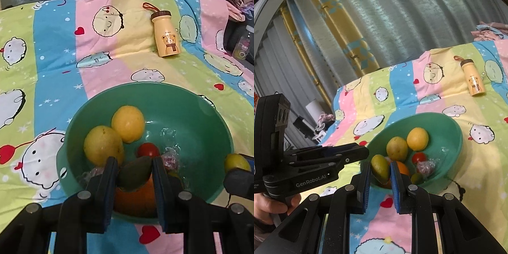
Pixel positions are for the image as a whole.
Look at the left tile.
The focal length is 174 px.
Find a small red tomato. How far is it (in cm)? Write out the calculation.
Position in the image: (148, 150)
Endpoints: (137, 150), (158, 149)
Size in the image = √((158 - 137)² + (150 - 149)²) = 21 px
Actual size ≈ 3.1 cm
Distance from the camera = focal length · actual size / size in the image = 174 · 3.1 / 21 = 25.7 cm
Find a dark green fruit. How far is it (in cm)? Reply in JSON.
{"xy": [135, 173], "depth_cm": 10.9}
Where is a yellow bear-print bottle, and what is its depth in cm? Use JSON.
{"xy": [165, 37], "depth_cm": 45.1}
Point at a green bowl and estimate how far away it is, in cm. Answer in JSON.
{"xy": [193, 109], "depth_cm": 25.3}
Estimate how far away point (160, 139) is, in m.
0.28
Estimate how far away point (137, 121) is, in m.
0.25
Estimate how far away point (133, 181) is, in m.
0.11
